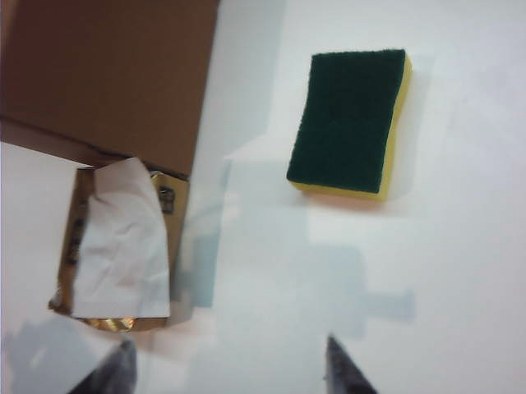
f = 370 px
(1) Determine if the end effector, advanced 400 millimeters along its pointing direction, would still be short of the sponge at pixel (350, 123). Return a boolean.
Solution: False
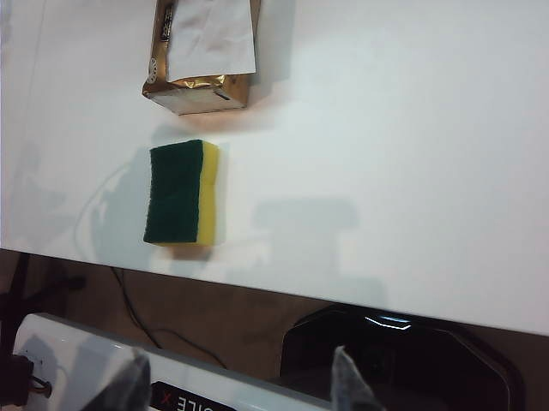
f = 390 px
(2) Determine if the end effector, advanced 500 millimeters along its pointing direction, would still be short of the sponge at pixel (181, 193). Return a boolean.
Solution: False
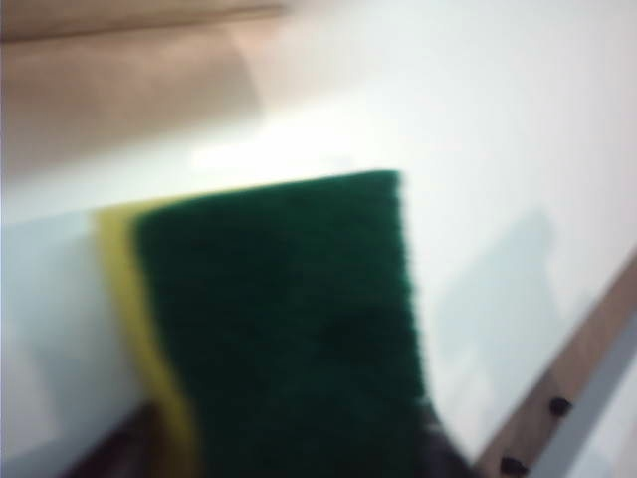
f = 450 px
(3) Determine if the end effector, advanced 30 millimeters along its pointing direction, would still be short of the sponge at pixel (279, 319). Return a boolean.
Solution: False
